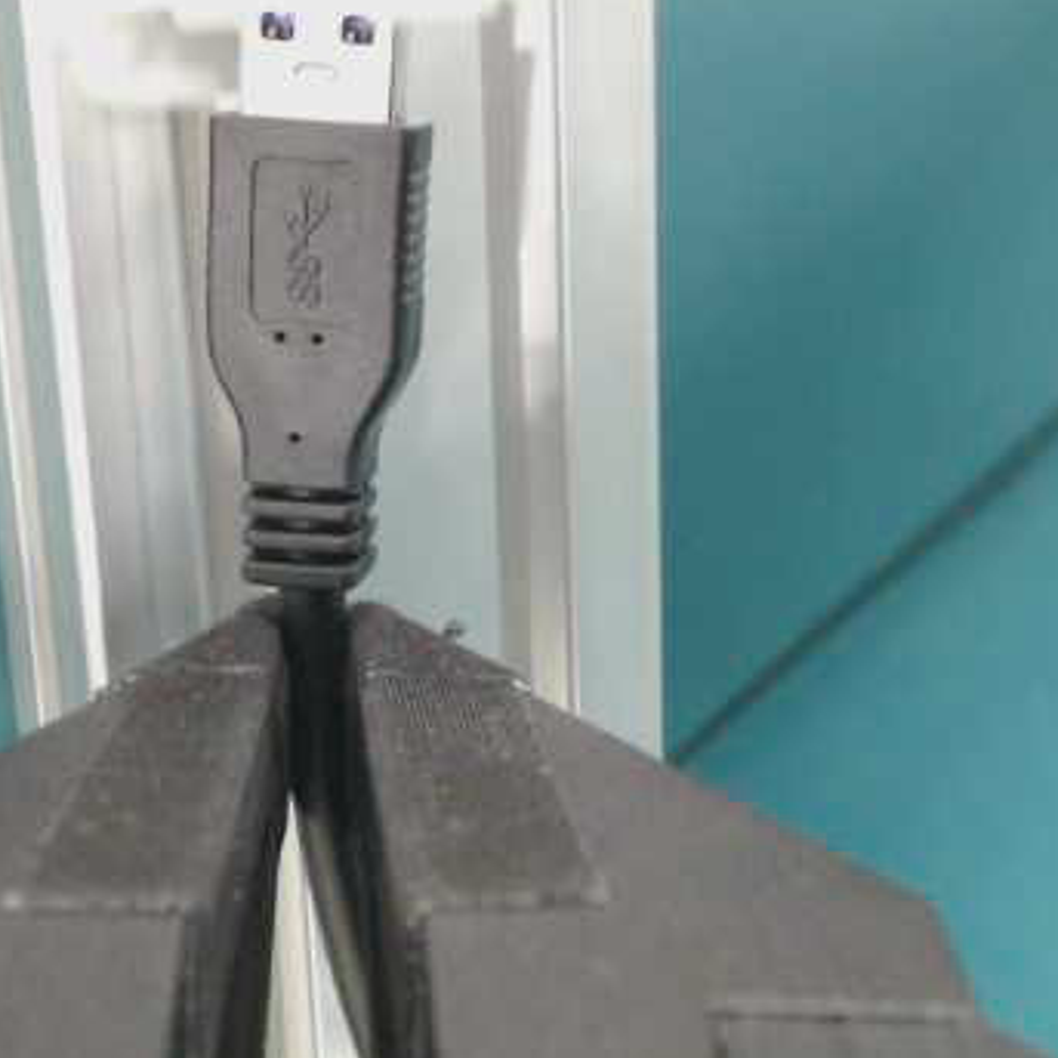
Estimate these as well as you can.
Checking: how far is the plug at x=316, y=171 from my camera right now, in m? About 0.147 m.
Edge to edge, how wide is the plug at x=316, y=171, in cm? About 1.6 cm.
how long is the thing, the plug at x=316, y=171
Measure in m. About 0.043 m.
